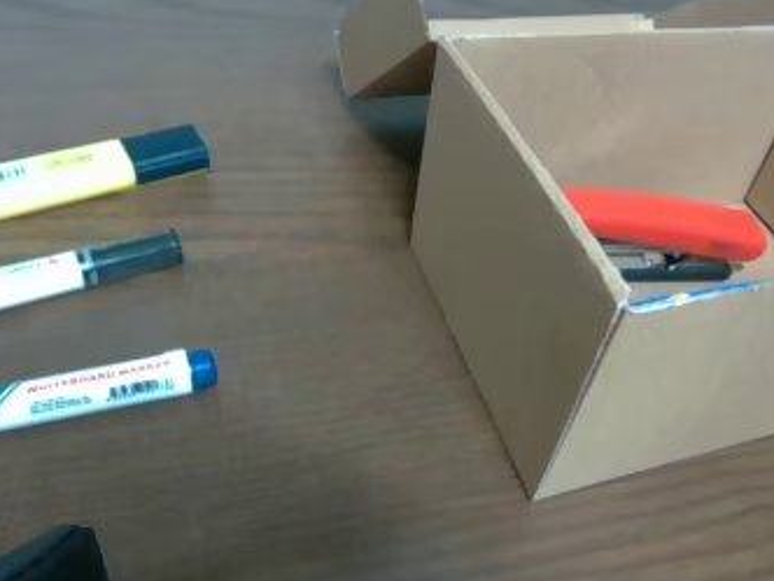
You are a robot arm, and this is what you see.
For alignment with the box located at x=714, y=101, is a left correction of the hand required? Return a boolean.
False
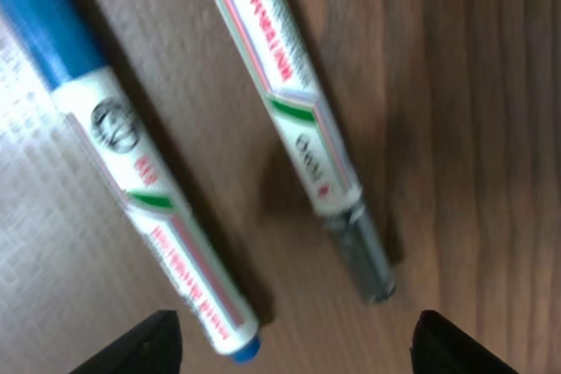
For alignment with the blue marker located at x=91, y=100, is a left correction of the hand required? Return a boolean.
True
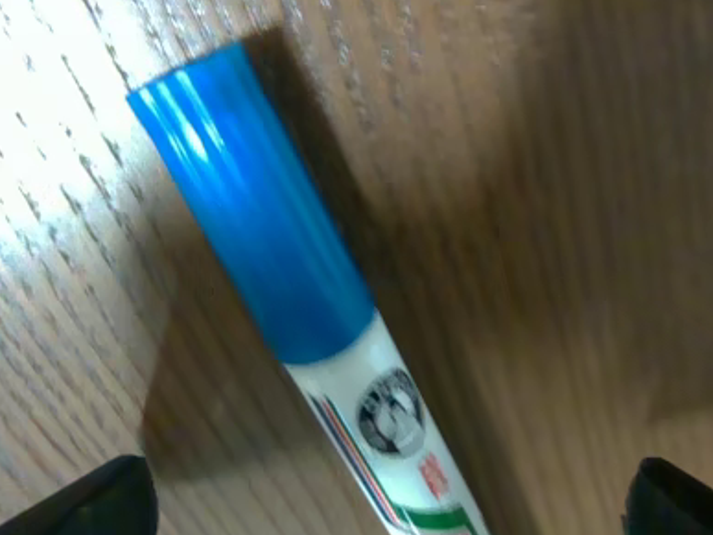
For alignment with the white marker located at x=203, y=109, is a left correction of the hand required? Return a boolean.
True
